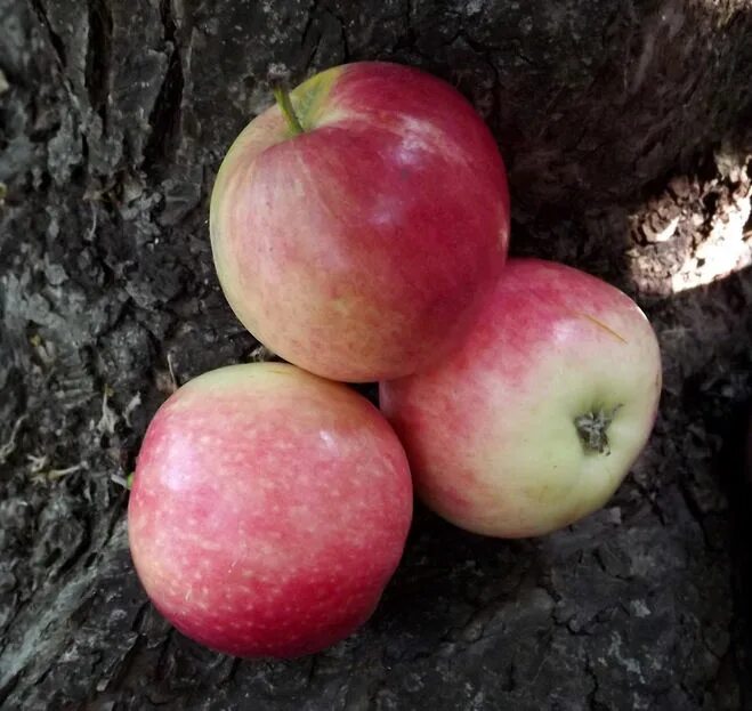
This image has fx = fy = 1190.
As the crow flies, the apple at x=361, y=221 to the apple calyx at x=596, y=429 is 7.6 cm.
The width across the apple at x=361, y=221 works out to 6.8 cm.
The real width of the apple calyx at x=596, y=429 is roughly 1.0 cm.
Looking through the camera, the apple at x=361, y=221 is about 24.7 cm away.
